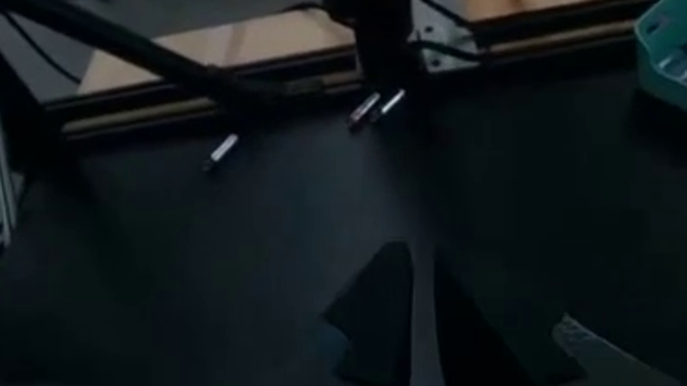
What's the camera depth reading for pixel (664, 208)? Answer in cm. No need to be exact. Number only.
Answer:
43
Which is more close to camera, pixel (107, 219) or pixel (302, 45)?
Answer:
pixel (107, 219)
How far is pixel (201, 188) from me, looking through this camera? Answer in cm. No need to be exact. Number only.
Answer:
54
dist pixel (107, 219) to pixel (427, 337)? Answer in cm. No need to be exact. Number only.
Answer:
30
